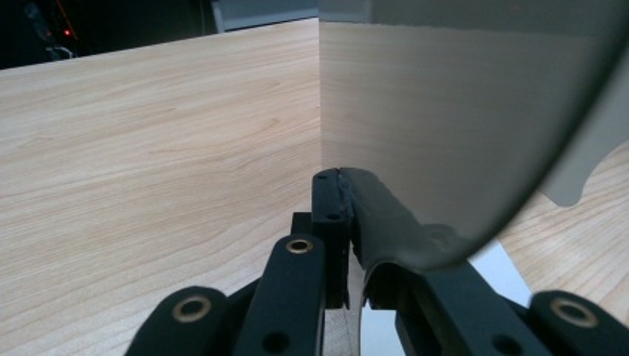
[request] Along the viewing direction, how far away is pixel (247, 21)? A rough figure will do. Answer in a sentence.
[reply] Along the camera's viewing axis, pixel (247, 21) is 164 cm out.
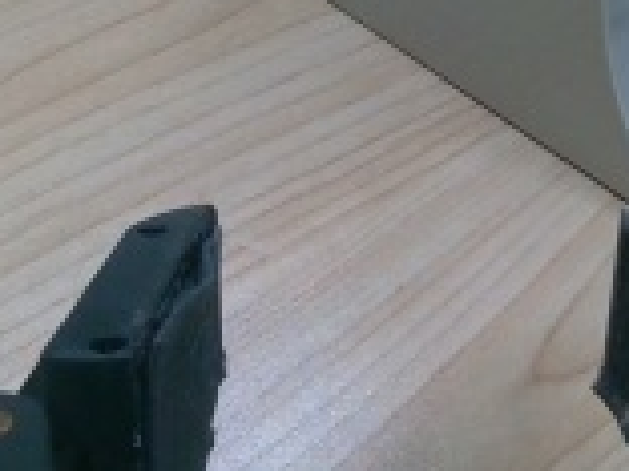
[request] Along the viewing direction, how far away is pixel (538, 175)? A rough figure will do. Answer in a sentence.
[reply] Along the camera's viewing axis, pixel (538, 175) is 17 cm out.
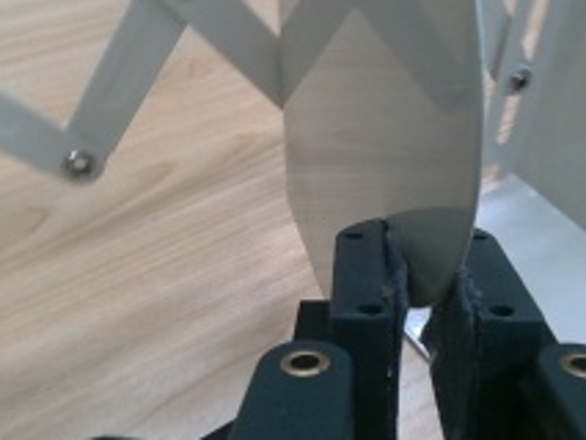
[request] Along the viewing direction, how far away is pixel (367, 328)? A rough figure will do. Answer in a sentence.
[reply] Along the camera's viewing axis, pixel (367, 328) is 8 cm out.
